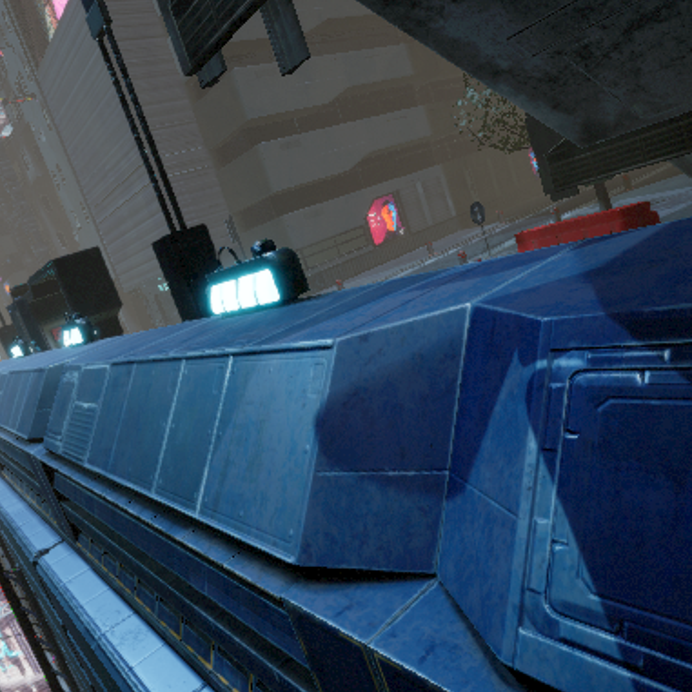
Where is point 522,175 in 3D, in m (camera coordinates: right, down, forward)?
(10.13, -9.99, 35.21)

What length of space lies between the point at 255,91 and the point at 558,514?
24697 mm

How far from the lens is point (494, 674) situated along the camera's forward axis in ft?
5.30

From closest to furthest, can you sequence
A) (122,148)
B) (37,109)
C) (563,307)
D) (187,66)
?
(563,307) → (187,66) → (122,148) → (37,109)

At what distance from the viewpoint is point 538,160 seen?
11.0 meters

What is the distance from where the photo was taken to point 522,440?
5.51ft

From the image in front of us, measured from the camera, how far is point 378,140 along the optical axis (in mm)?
27509

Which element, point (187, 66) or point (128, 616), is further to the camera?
point (187, 66)

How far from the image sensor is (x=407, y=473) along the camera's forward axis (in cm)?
220

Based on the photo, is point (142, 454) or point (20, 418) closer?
point (142, 454)

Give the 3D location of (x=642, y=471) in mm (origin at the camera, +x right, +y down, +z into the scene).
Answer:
(674, 290, 1406)

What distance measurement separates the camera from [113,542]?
4.71 meters

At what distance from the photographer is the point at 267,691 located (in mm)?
3158

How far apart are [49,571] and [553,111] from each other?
957 centimetres

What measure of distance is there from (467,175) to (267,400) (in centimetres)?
3201

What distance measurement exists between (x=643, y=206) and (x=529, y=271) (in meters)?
10.1

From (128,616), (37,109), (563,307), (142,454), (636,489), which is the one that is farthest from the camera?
(37,109)

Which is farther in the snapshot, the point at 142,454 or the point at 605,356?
the point at 142,454

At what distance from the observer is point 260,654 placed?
2837 millimetres

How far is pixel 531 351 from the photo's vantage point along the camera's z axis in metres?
1.74

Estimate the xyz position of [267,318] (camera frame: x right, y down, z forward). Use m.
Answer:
(-0.56, -0.19, 4.01)

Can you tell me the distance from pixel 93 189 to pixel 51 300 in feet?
54.1

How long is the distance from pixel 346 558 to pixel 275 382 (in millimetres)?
899
